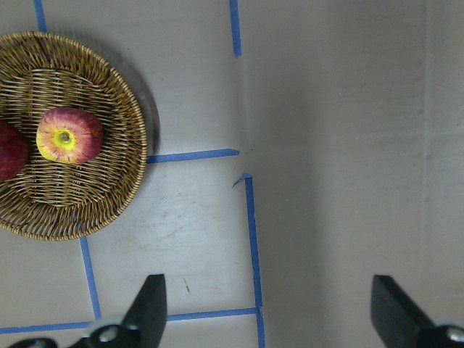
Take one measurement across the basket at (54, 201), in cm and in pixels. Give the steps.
True size ≈ 23.7 cm
Endpoints: (73, 40), (73, 238)
Apparent size = 238 - 40 = 198 px
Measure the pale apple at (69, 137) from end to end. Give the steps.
True size ≈ 6.1 cm
Endpoints: (69, 108), (69, 163)
Apparent size = 163 - 108 = 55 px
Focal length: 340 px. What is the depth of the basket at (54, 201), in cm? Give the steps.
Depth = focal length * true size / apparent size = 340 * 23.7 / 198 = 40.7 cm
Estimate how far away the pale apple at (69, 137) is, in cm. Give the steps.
Depth = focal length * true size / apparent size = 340 * 6.1 / 55 = 37.7 cm
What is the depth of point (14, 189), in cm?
44.5
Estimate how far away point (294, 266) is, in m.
0.478
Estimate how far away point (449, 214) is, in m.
0.464
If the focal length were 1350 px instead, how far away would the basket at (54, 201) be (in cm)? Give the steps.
Depth = focal length * true size / apparent size = 1350 * 23.7 / 198 = 161.6 cm
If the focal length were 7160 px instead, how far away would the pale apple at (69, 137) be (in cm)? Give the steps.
Depth = focal length * true size / apparent size = 7160 * 6.1 / 55 = 794.1 cm
